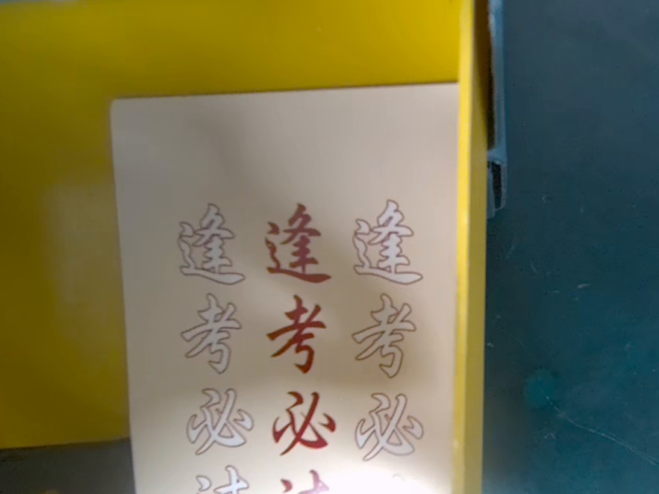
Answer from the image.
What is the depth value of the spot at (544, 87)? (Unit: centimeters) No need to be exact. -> about 21 cm
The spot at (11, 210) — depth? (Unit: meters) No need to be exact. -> about 0.19 m
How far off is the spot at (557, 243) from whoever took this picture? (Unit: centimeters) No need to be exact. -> about 20 cm
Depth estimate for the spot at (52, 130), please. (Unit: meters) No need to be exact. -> about 0.18 m
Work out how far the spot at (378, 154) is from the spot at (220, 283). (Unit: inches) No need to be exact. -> about 2 in
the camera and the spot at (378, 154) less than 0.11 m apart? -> no
